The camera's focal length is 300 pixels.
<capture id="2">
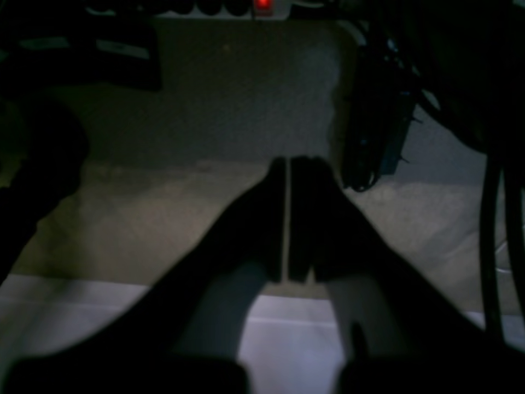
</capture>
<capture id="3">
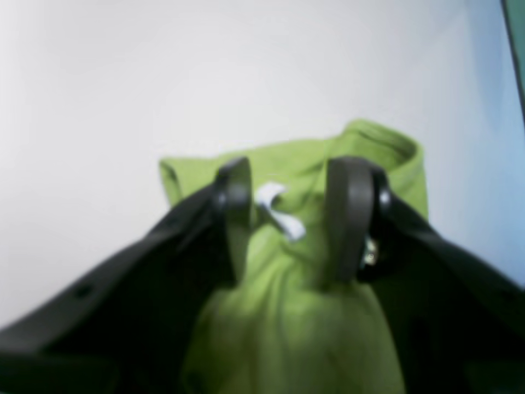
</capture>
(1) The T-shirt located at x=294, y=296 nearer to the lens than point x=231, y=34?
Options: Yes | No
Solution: Yes
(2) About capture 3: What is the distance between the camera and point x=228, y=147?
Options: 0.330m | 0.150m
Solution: 0.150m
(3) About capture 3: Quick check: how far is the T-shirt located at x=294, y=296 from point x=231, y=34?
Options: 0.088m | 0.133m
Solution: 0.133m
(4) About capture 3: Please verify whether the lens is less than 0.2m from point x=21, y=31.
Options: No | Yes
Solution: Yes
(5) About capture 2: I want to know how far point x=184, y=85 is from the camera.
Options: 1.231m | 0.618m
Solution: 0.618m
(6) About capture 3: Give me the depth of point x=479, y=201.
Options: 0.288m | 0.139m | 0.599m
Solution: 0.288m
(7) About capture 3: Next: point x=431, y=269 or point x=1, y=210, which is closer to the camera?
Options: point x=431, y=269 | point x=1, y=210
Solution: point x=431, y=269
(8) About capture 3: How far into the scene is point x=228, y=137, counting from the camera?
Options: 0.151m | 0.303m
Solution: 0.151m
